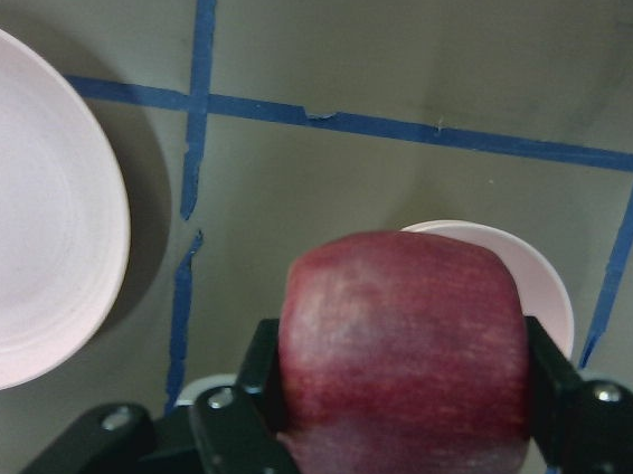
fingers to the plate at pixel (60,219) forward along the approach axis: 118mm
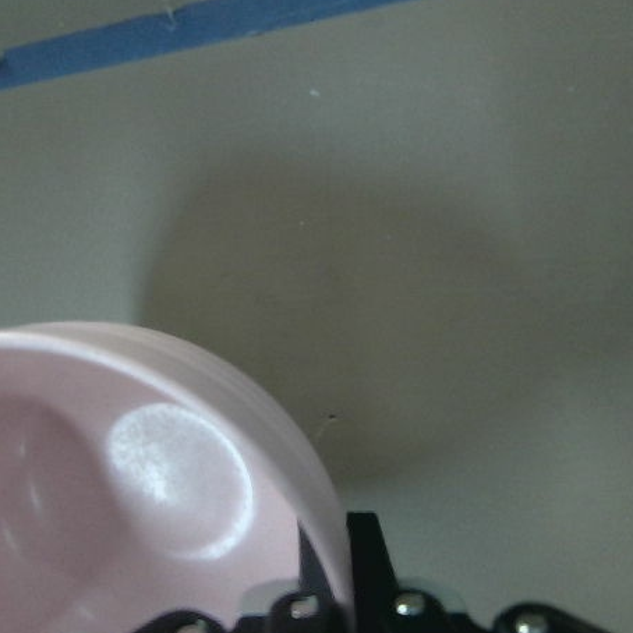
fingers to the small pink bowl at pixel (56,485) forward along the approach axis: 22mm
